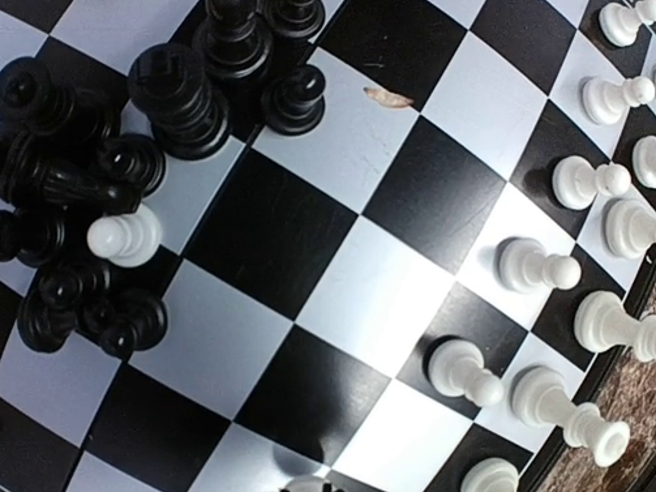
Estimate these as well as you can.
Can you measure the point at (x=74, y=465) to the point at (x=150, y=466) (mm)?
23 millimetres
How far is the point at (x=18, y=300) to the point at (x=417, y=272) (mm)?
106 millimetres
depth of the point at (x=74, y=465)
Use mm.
102 millimetres
